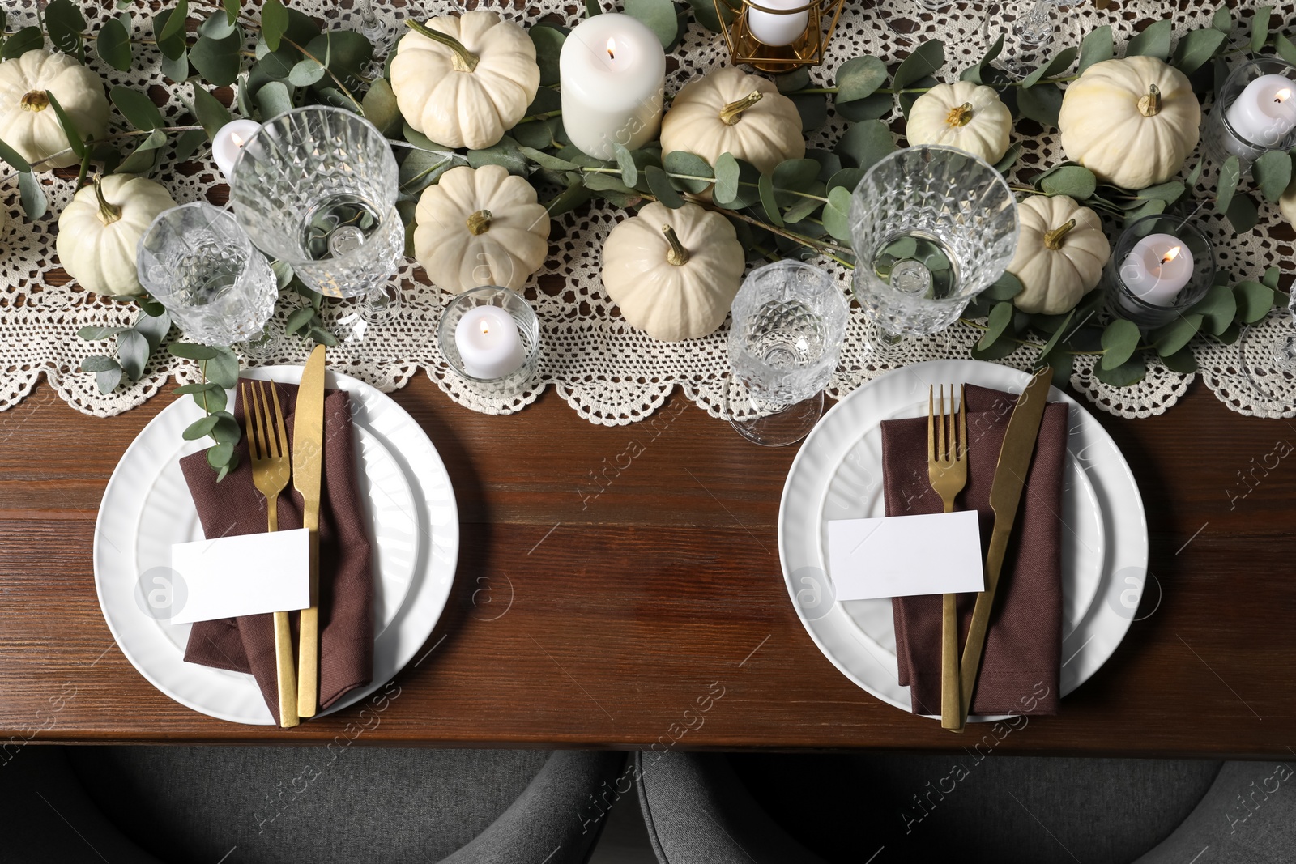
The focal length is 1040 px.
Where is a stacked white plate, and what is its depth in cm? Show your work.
Position in the image: (859, 495)
Opposite edges: (779, 511), (1144, 546)
Size in the image = √((1144 − 779)² + (546 − 511)²) = 367 px
Physical size ≈ 25.3 cm
Distance = focal length × physical size / size in the image = 1040 × 25.3 / 367 = 71.7 cm
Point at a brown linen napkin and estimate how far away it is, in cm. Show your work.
Position in the image: (334, 565)
Opposite edges: (284, 384), (321, 705)
Size in the image = √((321 − 284)² + (705 − 384)²) = 323 px
Physical size ≈ 21.9 cm
Distance = focal length × physical size / size in the image = 1040 × 21.9 / 323 = 70.5 cm
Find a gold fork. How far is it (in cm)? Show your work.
Position in the image: (948, 488)
Opposite edges: (943, 385), (952, 729)
Size in the image = √((952 − 943)² + (729 − 385)²) = 344 px
Physical size ≈ 23.8 cm
Distance = focal length × physical size / size in the image = 1040 × 23.8 / 344 = 72.0 cm
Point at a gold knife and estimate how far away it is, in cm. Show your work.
Position in the image: (309, 518)
Opposite edges: (309, 715), (317, 345)
Size in the image = √((317 − 309)² + (715 − 345)²) = 370 px
Physical size ≈ 25.5 cm
Distance = focal length × physical size / size in the image = 1040 × 25.5 / 370 = 71.7 cm
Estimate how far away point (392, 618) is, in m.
0.700
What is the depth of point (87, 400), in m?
0.752
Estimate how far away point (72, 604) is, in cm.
72.6
